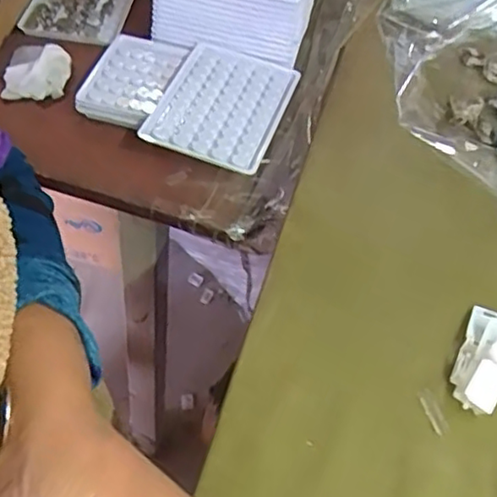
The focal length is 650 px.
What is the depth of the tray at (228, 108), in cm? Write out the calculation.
Edges: (167, 86), (278, 125)
Physical size: about 9.6 cm
Apparent size = sqrt((278 - 167)^2 + (125 - 86)^2) = 118 px
Distance = focal length * physical size / apparent size = 650 * 9.6 / 118 = 52.9 cm
